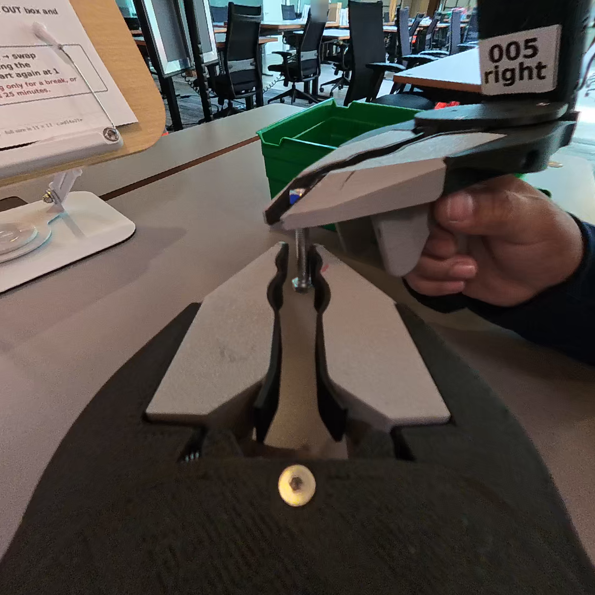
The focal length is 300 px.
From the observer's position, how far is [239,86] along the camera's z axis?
8.698 feet

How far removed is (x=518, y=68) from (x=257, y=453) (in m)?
0.259

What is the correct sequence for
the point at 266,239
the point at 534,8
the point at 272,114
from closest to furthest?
the point at 534,8 < the point at 266,239 < the point at 272,114

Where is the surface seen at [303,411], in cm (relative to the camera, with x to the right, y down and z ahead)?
(0.4, 7.5, 21.1)

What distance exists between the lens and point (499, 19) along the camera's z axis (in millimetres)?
139

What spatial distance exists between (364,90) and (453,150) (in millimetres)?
2375

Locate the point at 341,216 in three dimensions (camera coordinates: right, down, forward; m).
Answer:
(0.016, -0.031, 0.112)

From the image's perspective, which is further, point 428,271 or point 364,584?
point 428,271

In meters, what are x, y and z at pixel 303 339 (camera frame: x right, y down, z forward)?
(0.004, 0.033, 0.252)

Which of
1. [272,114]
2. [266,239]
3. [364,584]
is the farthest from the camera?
[272,114]

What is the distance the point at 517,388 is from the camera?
224mm

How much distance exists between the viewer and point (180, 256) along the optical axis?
1.068 ft

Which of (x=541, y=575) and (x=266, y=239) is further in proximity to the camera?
(x=266, y=239)

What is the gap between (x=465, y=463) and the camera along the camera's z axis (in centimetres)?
5.9

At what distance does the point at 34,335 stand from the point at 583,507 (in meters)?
0.386

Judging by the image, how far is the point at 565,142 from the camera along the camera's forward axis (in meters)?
0.126

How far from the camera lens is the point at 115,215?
0.378m

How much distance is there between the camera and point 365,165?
11.5 centimetres

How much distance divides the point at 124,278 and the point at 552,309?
355mm

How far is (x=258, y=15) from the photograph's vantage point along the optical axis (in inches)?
94.88

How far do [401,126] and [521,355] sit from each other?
0.654ft

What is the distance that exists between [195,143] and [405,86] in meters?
2.289

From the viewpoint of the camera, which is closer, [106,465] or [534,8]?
[106,465]
